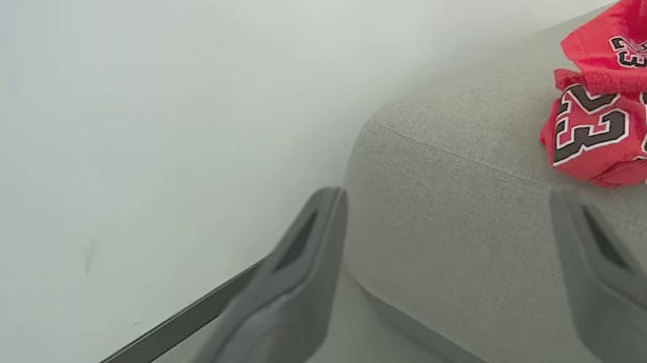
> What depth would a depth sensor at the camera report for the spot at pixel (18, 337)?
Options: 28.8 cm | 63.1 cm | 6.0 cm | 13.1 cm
63.1 cm
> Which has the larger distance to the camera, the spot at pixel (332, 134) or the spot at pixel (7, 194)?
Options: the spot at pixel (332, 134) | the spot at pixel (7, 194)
the spot at pixel (332, 134)
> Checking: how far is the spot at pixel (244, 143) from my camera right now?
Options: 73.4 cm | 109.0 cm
73.4 cm
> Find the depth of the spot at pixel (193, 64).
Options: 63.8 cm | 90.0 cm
63.8 cm
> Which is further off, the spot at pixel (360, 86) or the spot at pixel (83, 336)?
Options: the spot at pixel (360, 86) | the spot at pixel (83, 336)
the spot at pixel (360, 86)
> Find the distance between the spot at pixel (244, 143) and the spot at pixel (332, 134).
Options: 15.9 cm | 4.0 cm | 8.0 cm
15.9 cm
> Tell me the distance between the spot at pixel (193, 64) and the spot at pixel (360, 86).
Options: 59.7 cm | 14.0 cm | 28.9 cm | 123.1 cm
28.9 cm
